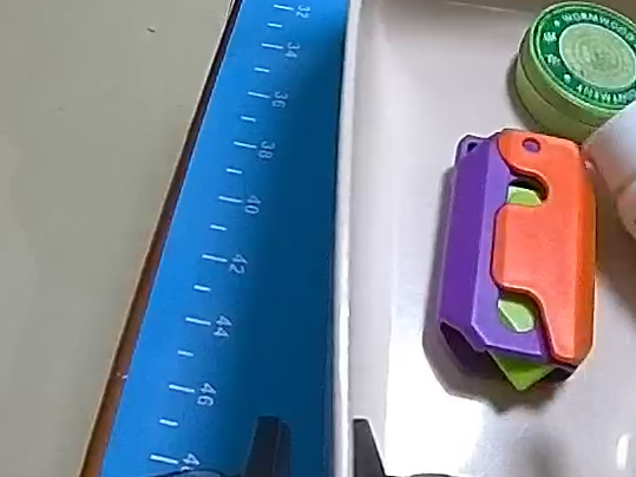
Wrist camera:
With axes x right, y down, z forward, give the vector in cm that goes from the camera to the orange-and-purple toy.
(5.5, 0.3, 22.8)

